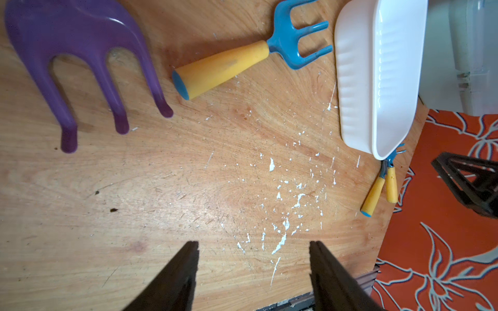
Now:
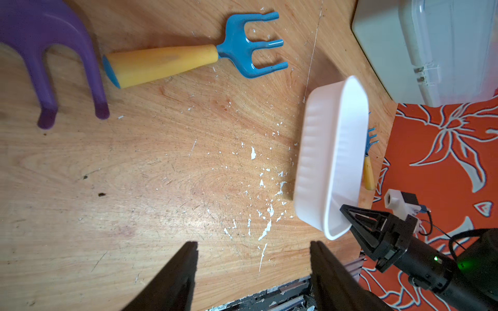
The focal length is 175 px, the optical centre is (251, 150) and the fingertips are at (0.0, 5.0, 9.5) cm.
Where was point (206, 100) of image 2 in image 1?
[225, 108]
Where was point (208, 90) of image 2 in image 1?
[228, 98]
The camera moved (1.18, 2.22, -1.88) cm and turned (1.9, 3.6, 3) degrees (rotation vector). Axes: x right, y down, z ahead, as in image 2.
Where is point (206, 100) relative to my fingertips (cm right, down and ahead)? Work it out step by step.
In image 1: (225, 108)
Lens distortion: small
Corrected for the turn = (225, 108) rotated by (-1.9, -3.6, -3) degrees = (212, 115)
Shift in y = 115 − 100 = 15 px
Pixels from centre = 115 − 150 = -35 px
Depth = (focal length × move down − pixels from centre × move ahead) / shift = (175 × 2.22 − (-35) × (-1.88)) / 15 = (388.5 − 65.8) / 15 = 322.7 / 15 = 21.5 cm
Right of the camera ≈ -5.6 cm
Down from the camera ≈ -5.8 cm
Offset = (right, down, depth) − fingertips = (-5.6, -5.8, 21.5) − (0.0, 5.0, 9.5) = (-5.6, -10.8, 12.0) cm
If I closed now, would that point be between the fingertips? no
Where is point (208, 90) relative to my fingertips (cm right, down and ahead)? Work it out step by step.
In image 1: (228, 98)
Lens distortion: small
Corrected for the turn = (228, 98) rotated by (-1.9, -3.6, -3) degrees = (214, 105)
Shift in y = 105 − 90 = 15 px
Pixels from centre = 105 − 150 = -45 px
Depth = (focal length × move down − pixels from centre × move ahead) / shift = (175 × 2.22 − (-45) × (-1.88)) / 15 = (388.5 − 84.6) / 15 = 303.9 / 15 = 20.3 cm
Right of the camera ≈ -5.0 cm
Down from the camera ≈ -6.5 cm
Offset = (right, down, depth) − fingertips = (-5.0, -6.5, 20.3) − (0.0, 5.0, 9.5) = (-5.0, -11.5, 10.8) cm
If I closed now, would that point be between the fingertips? no
